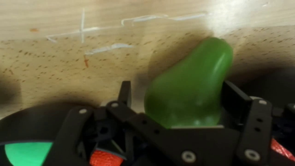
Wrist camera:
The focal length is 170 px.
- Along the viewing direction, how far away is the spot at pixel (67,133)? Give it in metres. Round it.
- 0.09 m.
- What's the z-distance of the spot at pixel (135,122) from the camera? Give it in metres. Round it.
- 0.09 m.
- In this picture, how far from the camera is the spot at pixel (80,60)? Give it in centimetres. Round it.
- 15 cm.
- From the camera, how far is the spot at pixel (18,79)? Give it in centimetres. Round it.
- 16 cm.
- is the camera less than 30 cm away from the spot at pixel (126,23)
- Yep.
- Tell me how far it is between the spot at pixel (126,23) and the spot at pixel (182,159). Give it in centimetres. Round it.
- 11 cm.
